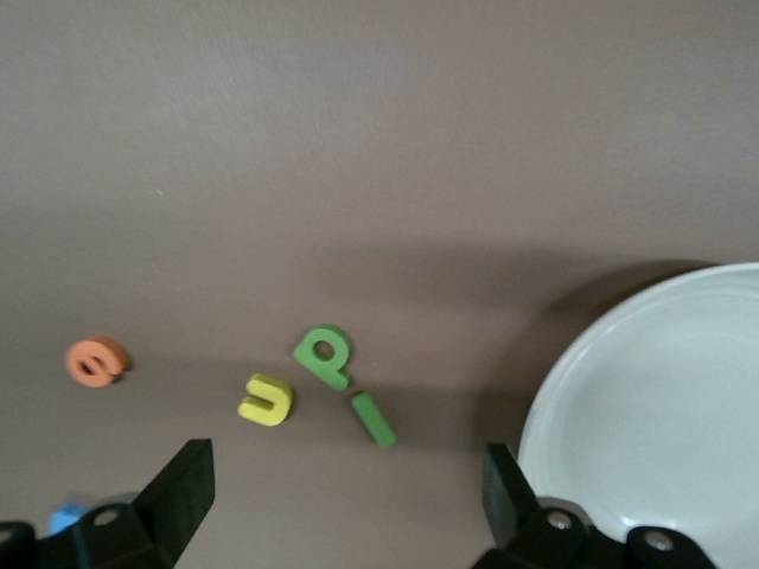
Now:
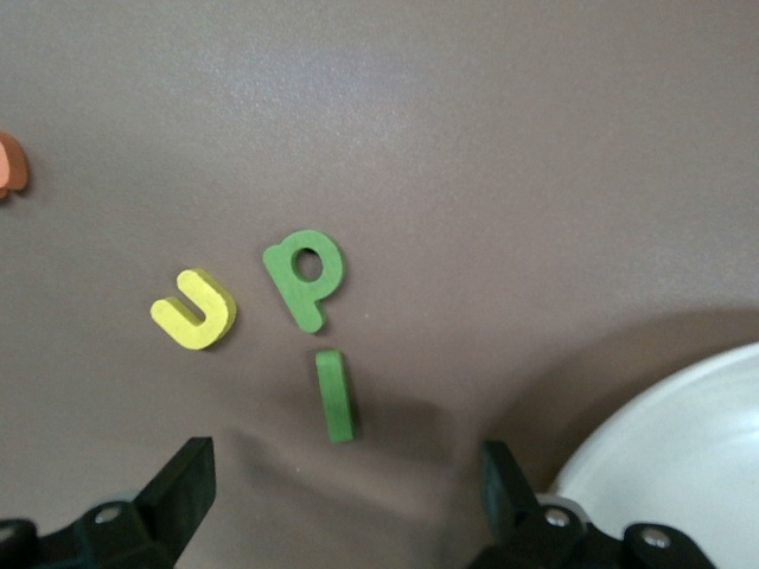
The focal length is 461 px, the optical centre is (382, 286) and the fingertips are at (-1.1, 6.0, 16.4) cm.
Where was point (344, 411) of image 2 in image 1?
[384, 427]
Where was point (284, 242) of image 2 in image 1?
[303, 342]
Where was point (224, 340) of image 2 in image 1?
[291, 411]
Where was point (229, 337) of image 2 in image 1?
[293, 408]
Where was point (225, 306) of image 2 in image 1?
[284, 393]
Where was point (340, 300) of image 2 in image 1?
[354, 361]
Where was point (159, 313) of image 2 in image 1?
[244, 411]
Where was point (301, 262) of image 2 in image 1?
[319, 350]
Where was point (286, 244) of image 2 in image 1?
[305, 343]
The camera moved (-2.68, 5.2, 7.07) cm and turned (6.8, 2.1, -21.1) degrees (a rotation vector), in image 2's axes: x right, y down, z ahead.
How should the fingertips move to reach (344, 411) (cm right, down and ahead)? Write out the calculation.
Same point in image 1: (384, 427)
Lens distortion: small
Without the rotation = (384, 427) rotated by (-6.8, -2.1, 21.1) degrees = (304, 476)
Shift in y = 476 - 411 = 65 px
Pixels from centre = 476 - 286 = 190 px
Depth = (focal length * move down - pixels from centre * move ahead) / shift = (461 * 5.2 - 190 * 7.07) / 65 = (2397.2 - 1343.3) / 65 = 1053.9 / 65 = 16.2 cm
Right of the camera = (x - centre x) * depth / focal length = (344 - 382) * 16.2 / 461 = -1.3 cm
Down from the camera = (y - centre y) * depth / focal length = (411 - 286) * 16.2 / 461 = 4.4 cm
From the fingertips = (right, down, depth) - fingertips = (-1.3, 4.4, 16.2) - (-1.1, 6.0, 16.4) = (-0.2, -1.6, -0.2) cm
Is that point where the fingertips would close? maybe
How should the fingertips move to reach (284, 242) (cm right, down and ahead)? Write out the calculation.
Same point in image 1: (303, 342)
Lens distortion: small
Without the rotation = (303, 342) rotated by (-6.8, -2.1, 21.1) degrees = (259, 361)
Shift in y = 361 - 242 = 119 px
Pixels from centre = 361 - 286 = 75 px
Depth = (focal length * move down - pixels from centre * move ahead) / shift = (461 * 5.2 - 75 * 7.07) / 119 = (2397.2 - 530.25) / 119 = 1866.95 / 119 = 15.7 cm
Right of the camera = (x - centre x) * depth / focal length = (284 - 382) * 15.7 / 461 = -3.3 cm
Down from the camera = (y - centre y) * depth / focal length = (242 - 286) * 15.7 / 461 = -1.5 cm
From the fingertips = (right, down, depth) - fingertips = (-3.3, -1.5, 15.7) - (-1.1, 6.0, 16.4) = (-2.2, -7.5, -0.7) cm
Is that point where the fingertips would close? no
